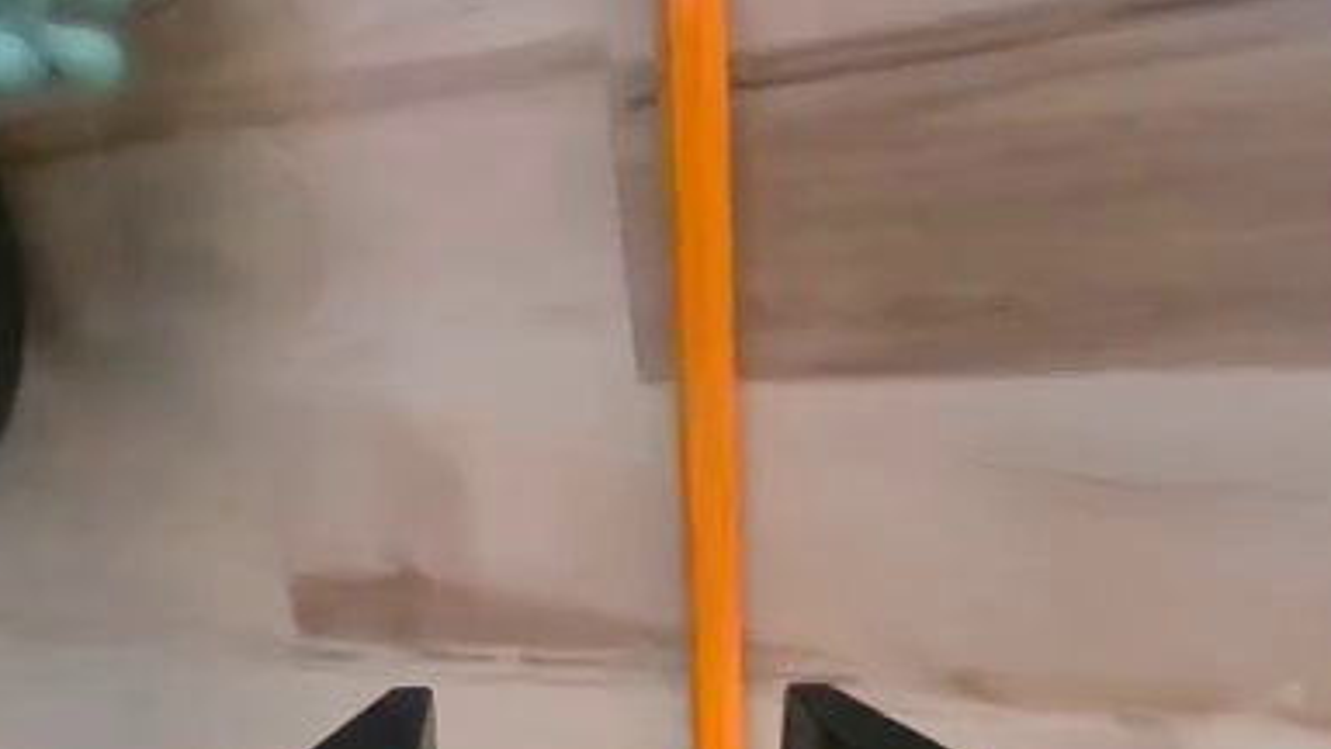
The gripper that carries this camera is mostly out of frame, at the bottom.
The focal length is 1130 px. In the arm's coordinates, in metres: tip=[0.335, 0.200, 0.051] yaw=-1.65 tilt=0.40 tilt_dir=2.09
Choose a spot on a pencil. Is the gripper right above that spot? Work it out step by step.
Pencil: pixel (701, 369)
Spot straight below the gripper: (727, 476)
Error right in the picture ≈ -0.005 m
Error up in the picture ≈ 0.015 m
Picture right, in the arm's axes = (cos(yaw), sin(yaw)) = (cos(-1.65), sin(-1.65)) = (-0.079, -0.997)
Picture up, in the arm's axes = (-sin(yaw), cos(yaw)) = (0.997, -0.079)
Move = error right × picture right + error up × picture up = -0.005 × (-0.079, -0.997) + 0.015 × (0.997, -0.079) = (0.015, 0.004) m
Goal = tip + move = (0.335, 0.200) + (0.015, 0.004) = (0.350, 0.204) m
Distance to move = √(0.015² + 0.004²) = 0.016 m
Lined up (within 0.02 m)? 0.016 < 0.02, so yes
